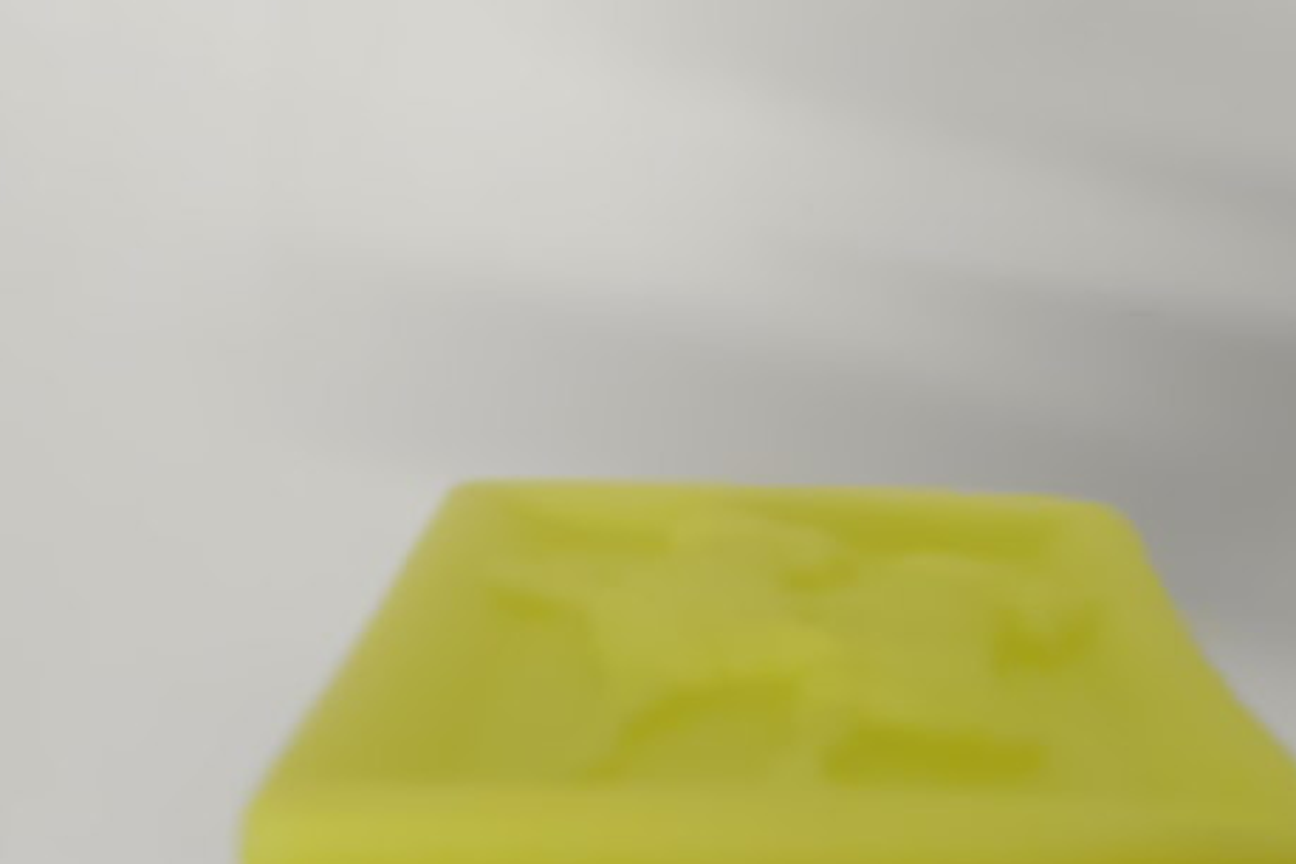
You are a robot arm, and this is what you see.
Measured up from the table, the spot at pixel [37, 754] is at 0 mm.
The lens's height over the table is 276 mm.
